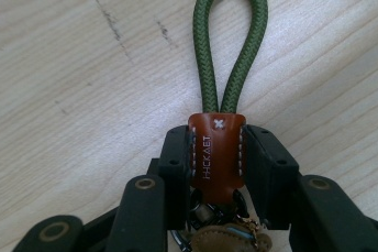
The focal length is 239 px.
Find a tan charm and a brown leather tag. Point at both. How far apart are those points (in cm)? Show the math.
Tan charm: pixel (229, 245), depth ≈ 8.0 cm
Brown leather tag: pixel (217, 165), depth ≈ 8.9 cm
Gap across the image ≈ 2.6 cm
Depth gap = 8.9 - 8.0 = 0.9 cm
Distance = √(gap across the image² + depth gap²) = √(2.6² + 0.9²) = 2.8 cm
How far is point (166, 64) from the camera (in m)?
0.114
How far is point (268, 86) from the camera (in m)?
0.111
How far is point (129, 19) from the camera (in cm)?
11.5
